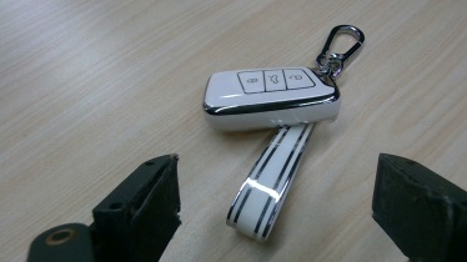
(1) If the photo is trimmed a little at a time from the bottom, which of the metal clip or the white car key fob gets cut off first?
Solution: the white car key fob
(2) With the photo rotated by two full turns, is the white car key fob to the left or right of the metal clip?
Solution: left
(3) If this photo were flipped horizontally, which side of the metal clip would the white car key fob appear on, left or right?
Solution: right
